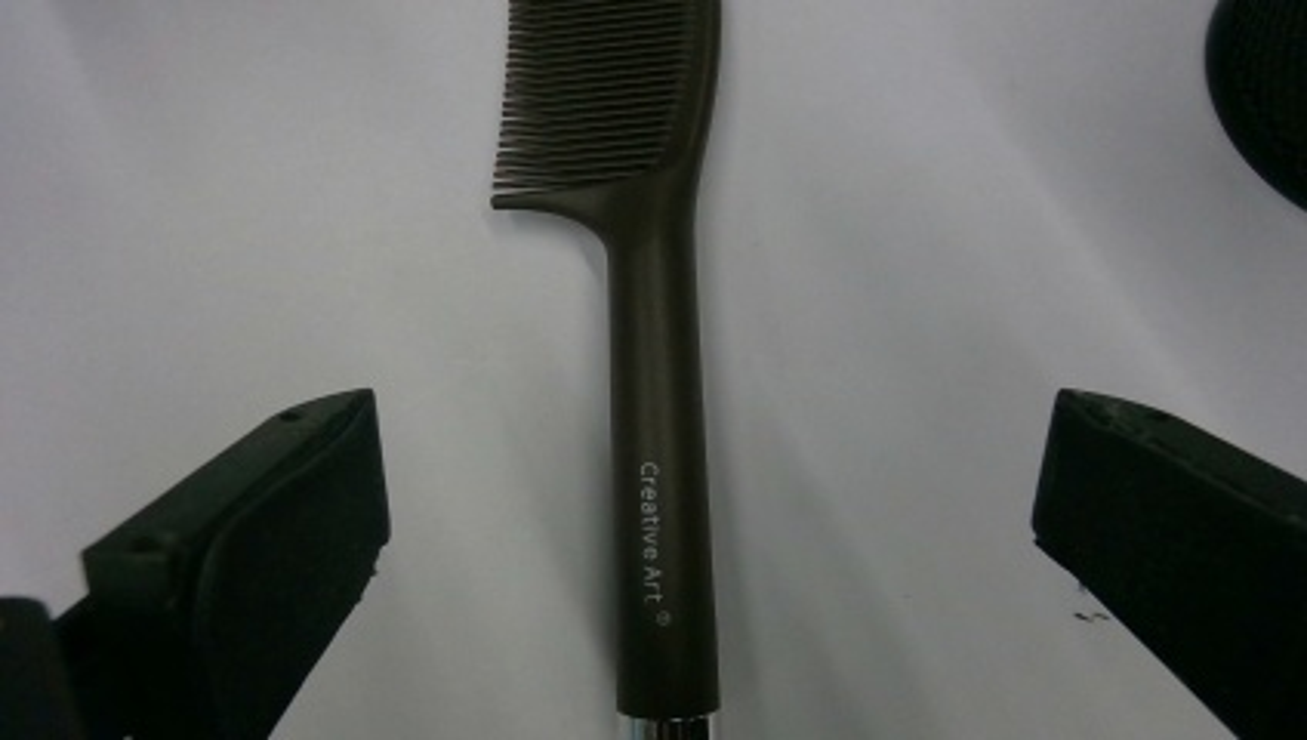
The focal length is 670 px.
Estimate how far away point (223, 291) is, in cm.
15.7
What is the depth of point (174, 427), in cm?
15.1
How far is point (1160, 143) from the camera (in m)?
0.156
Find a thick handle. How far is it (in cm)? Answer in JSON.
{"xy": [661, 470], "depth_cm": 12.7}
